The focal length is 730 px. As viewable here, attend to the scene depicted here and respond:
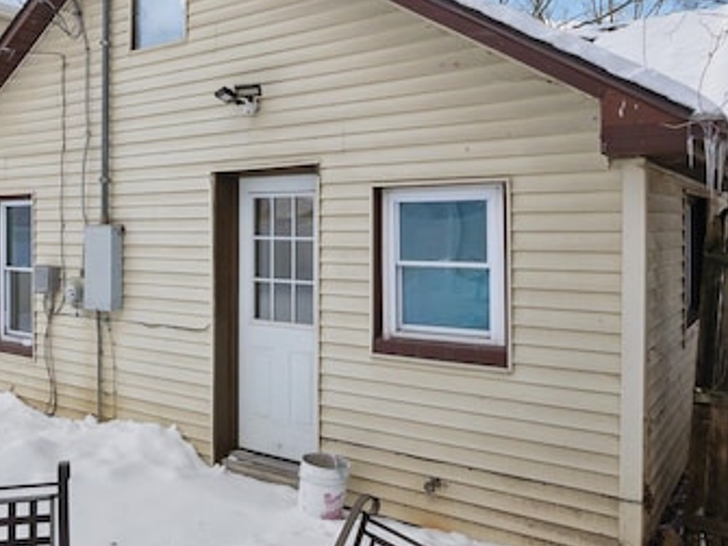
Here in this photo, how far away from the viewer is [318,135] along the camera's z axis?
5.39 meters

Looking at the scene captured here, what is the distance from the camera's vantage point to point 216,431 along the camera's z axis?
238 inches

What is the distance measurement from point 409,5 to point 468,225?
150 centimetres

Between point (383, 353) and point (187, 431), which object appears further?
point (187, 431)

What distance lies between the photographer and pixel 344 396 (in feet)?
17.8

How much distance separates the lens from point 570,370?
183 inches

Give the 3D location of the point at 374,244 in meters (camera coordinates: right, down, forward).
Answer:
(0.06, -0.21, 5.21)

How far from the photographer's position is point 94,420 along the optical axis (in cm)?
676

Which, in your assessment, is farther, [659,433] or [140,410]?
[140,410]

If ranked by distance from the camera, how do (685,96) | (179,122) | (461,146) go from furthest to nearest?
(179,122), (461,146), (685,96)

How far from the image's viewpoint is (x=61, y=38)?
6.89 metres

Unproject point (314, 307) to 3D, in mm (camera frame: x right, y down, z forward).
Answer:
(-406, 265, 5749)

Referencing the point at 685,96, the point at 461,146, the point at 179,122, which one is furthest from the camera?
the point at 179,122

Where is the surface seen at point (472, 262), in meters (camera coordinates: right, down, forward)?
(0.70, -0.08, 4.99)

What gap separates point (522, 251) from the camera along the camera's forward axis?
473 cm

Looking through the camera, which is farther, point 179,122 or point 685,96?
point 179,122

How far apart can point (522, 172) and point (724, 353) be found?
1701 millimetres

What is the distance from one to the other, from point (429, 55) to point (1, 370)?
579 centimetres

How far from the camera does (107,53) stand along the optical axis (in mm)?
6568

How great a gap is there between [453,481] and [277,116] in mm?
2911

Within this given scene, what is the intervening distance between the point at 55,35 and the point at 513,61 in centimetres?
476

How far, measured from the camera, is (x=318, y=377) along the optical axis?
5537 mm

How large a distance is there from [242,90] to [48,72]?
8.90ft
